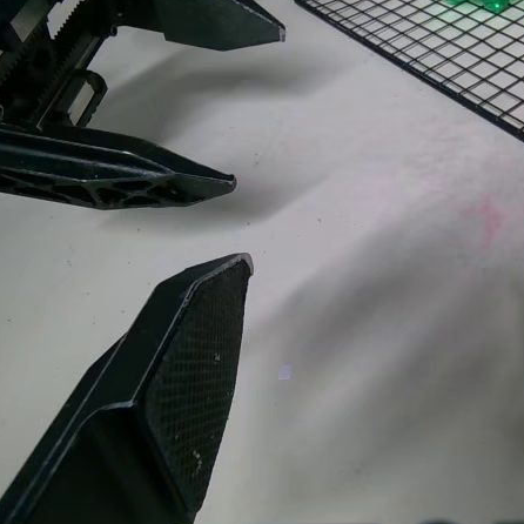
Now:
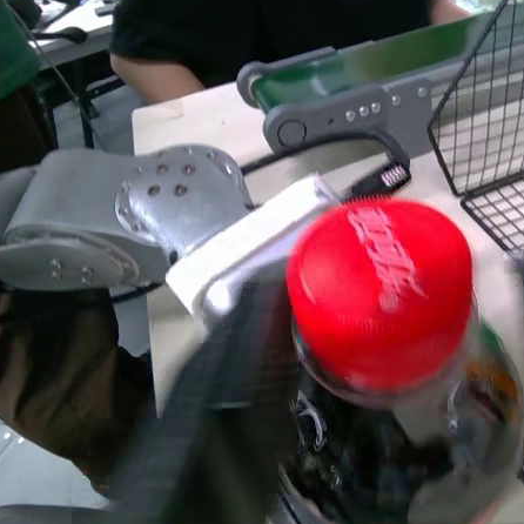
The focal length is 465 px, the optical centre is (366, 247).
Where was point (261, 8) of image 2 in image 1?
out of view
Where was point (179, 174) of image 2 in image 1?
out of view
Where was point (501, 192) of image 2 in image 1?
out of view
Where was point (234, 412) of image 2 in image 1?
on the gripper
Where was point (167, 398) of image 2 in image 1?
on the gripper
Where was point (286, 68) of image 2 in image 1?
out of view
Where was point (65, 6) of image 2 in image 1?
out of view
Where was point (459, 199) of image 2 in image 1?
out of view
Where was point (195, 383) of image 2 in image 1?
on the gripper
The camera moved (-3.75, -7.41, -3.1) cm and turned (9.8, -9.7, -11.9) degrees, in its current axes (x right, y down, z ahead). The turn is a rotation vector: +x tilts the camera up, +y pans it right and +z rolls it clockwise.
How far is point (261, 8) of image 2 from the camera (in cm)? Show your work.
In image 1: out of view, so can't triangulate
Estimated depth ≈ 68.2 cm
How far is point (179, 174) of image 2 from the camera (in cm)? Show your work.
In image 1: out of view, so can't triangulate
Estimated depth ≈ 19.8 cm
